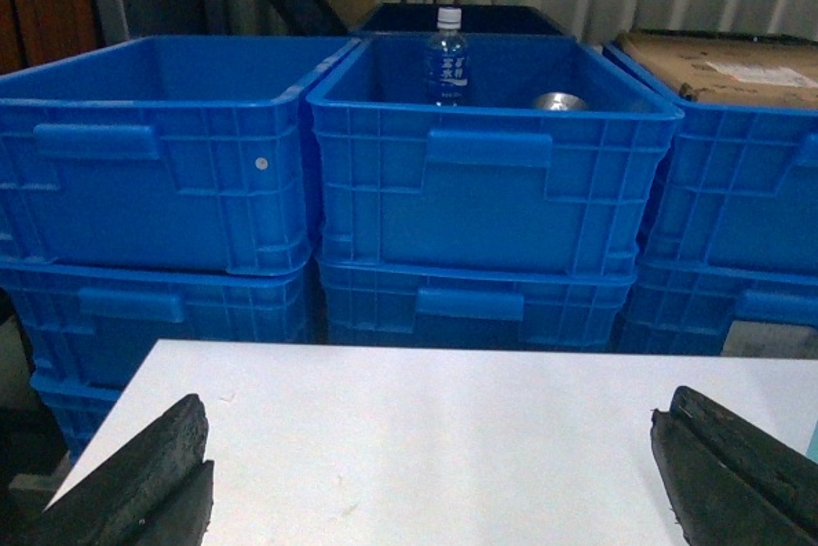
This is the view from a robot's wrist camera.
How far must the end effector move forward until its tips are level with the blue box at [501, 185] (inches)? about 15.3 inches
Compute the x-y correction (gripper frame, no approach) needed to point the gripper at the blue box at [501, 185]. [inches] right 3.7 inches; down 4.4 inches
